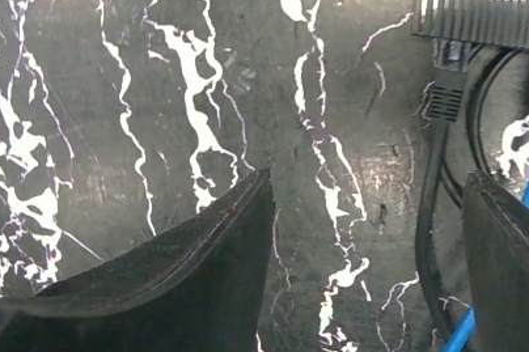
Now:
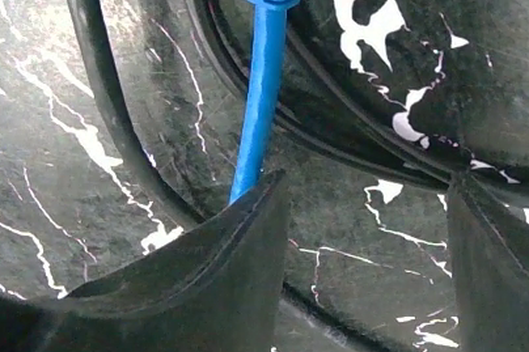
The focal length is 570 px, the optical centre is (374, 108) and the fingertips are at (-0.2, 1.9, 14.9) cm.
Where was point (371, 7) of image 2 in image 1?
[521, 142]
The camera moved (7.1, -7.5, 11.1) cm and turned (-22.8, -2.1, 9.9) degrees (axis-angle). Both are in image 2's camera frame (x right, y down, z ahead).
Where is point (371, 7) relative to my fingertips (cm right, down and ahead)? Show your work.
Same point in image 1: (521, 142)
Lens distortion: small
Without the rotation = (521, 142) rotated by (22.8, 2.1, -9.9) degrees = (538, -123)
Disparity in x = 538 - 371 = 167 px
Pixels from centre = 538 - 374 = 164 px
Depth = (focal length × move right - pixels from centre × move ahead) / disparity = (570 × 7.1 - 164 × 11.1) / 167 = (4047 - 1820.4) / 167 = 2226.6 / 167 = 13.3 cm
Right of the camera = (x - centre x) × depth / focal length = (371 - 374) × 13.3 / 570 = -0.1 cm
Down from the camera = (y - centre y) × depth / focal length = (7 - 108) × 13.3 / 570 = -2.4 cm
Offset = (right, down, depth) - fingertips = (-0.1, -2.4, 13.3) - (-0.2, 1.9, 14.9) = (0.1, -4.3, -1.6) cm
If I closed now, would that point be between the fingertips? no
